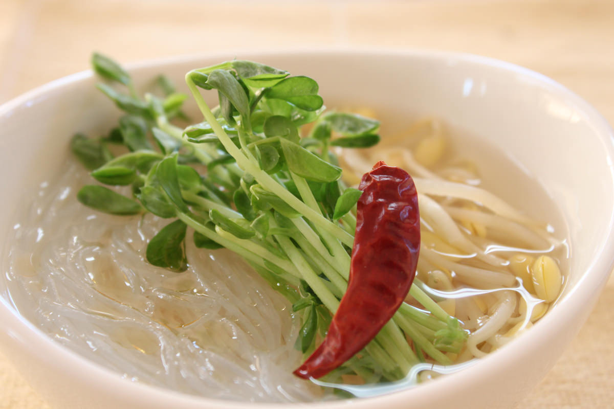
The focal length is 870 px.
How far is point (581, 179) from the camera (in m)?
0.22
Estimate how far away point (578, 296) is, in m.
0.17
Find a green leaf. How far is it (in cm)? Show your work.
Position in the image: (135, 160)
Edge pixels: (99, 168), (163, 157)
Size in pixels = √((163 - 99)² + (168 - 157)²) = 65 px
True size ≈ 1.7 cm
Depth = focal length × true size / size in pixels = 870 × 1.7 / 65 = 22.8 cm
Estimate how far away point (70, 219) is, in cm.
23.2
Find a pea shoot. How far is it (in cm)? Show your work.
Position in the image: (255, 195)
Edge pixels: (92, 60), (448, 360)
Size in pixels = √((448 - 92)² + (360 - 60)²) = 466 px
True size ≈ 10.6 cm
Depth = focal length × true size / size in pixels = 870 × 10.6 / 466 = 19.8 cm
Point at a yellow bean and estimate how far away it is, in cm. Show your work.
Position in the image: (546, 278)
Edge pixels: (543, 255), (550, 301)
Size in pixels = √((550 - 543)² + (301 - 255)²) = 47 px
True size ≈ 1.1 cm
Depth = focal length × true size / size in pixels = 870 × 1.1 / 47 = 20.4 cm
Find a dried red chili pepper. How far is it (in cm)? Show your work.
Position in the image: (373, 267)
Edge pixels: (322, 376), (406, 174)
Size in pixels = √((406 - 322)² + (376 - 174)²) = 219 px
True size ≈ 4.5 cm
Depth = focal length × true size / size in pixels = 870 × 4.5 / 219 = 17.9 cm
